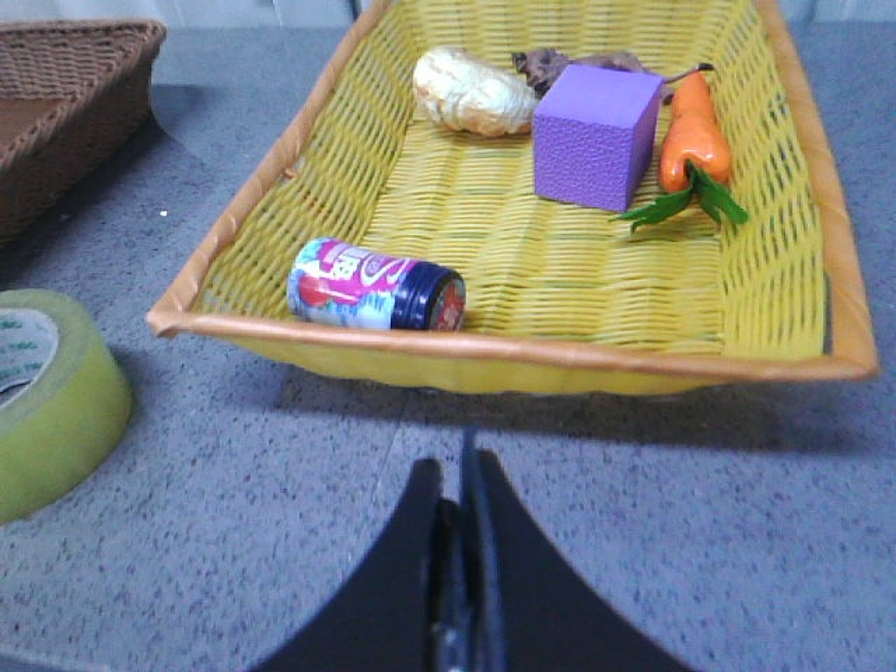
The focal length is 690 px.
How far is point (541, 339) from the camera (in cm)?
26.6
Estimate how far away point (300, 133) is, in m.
0.426
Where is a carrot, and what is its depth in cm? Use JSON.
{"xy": [693, 132], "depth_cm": 40.7}
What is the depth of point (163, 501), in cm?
31.1
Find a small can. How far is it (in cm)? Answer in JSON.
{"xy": [375, 284], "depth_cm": 32.2}
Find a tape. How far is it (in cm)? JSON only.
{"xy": [51, 398], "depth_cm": 29.7}
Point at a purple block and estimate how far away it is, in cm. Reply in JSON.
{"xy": [594, 132], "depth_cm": 39.3}
